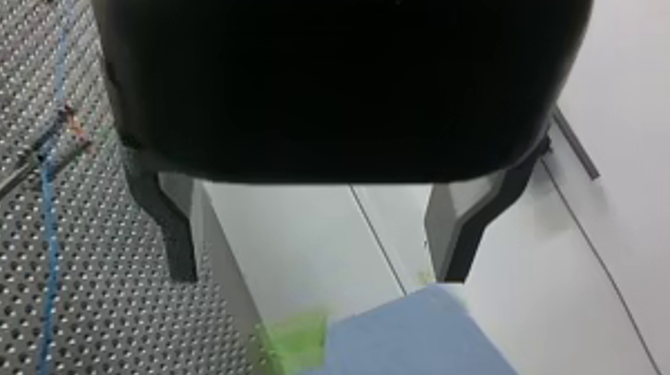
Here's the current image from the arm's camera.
Query: Determine the physical width of the green tape at (293,335). Say it as you would aloud.
Result: Seventy-three millimetres
